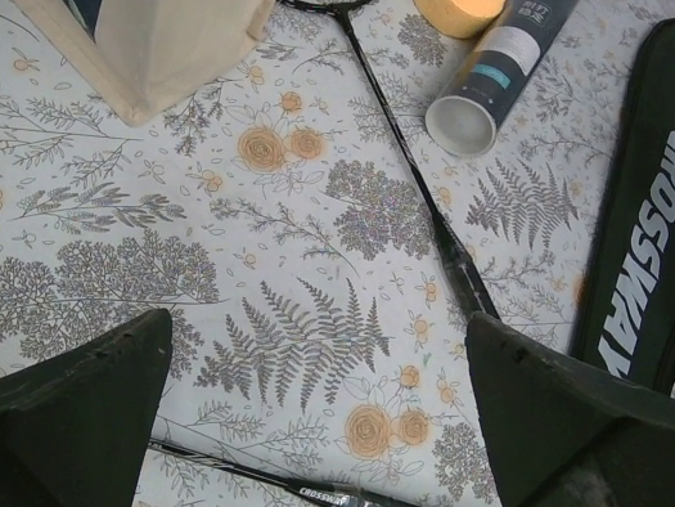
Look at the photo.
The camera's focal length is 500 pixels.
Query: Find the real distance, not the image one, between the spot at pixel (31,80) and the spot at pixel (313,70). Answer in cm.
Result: around 22.4 cm
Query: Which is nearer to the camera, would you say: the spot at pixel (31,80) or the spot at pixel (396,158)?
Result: the spot at pixel (31,80)
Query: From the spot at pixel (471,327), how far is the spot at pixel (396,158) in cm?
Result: around 33.7 cm
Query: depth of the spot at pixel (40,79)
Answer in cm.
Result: around 34.6 cm
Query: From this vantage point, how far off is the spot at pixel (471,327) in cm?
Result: around 14.5 cm
